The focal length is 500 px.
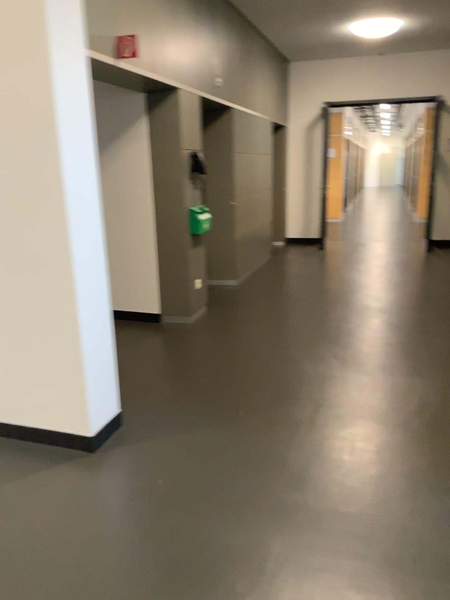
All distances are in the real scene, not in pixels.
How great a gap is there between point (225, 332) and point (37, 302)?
2172mm

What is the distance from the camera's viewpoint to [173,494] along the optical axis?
2264mm

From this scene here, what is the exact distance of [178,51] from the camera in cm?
415

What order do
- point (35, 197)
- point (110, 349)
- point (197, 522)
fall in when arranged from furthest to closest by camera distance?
1. point (110, 349)
2. point (35, 197)
3. point (197, 522)

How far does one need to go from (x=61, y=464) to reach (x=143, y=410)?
64 centimetres

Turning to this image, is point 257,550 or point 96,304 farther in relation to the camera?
point 96,304

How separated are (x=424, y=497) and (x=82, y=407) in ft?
5.57

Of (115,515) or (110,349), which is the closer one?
(115,515)

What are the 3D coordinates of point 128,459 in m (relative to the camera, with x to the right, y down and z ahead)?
(-0.50, 0.83, 2.55)

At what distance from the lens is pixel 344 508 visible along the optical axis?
7.03ft

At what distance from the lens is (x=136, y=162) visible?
4.47 metres

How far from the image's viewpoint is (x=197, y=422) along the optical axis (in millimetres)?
2906

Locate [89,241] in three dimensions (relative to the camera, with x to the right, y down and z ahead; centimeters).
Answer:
(-69, -29, 252)

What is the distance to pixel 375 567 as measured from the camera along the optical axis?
1834 millimetres

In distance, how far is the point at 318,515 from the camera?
210 centimetres

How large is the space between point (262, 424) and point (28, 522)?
131cm

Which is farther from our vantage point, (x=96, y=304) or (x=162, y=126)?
(x=162, y=126)

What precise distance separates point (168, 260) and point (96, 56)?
77.1 inches

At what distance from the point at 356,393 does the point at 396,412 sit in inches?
12.2

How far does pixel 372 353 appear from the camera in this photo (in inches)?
152

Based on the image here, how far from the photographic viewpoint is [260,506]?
2.17m

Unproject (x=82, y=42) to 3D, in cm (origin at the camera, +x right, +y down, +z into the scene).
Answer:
(-68, -121, 234)

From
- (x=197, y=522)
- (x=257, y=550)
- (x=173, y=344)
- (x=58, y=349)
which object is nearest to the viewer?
(x=257, y=550)
